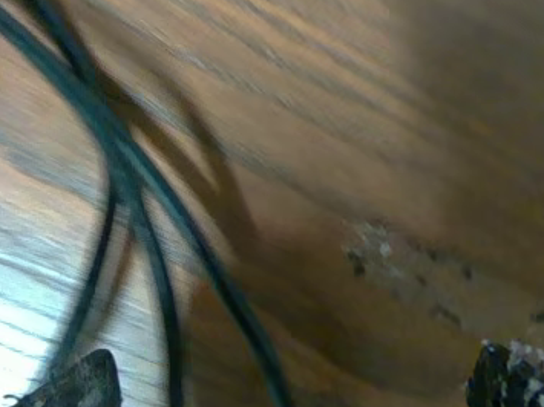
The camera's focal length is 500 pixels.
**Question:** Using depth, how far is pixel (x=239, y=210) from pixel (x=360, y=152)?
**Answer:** The distance is about 3.6 cm.

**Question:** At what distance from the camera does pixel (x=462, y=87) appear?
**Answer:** Looks like 13.7 cm.

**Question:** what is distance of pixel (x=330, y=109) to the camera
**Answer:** Depth: 13.3 cm.

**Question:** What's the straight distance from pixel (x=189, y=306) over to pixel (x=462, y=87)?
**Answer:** Around 9.5 cm.

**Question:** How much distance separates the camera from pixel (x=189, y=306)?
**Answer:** 12.6 cm.

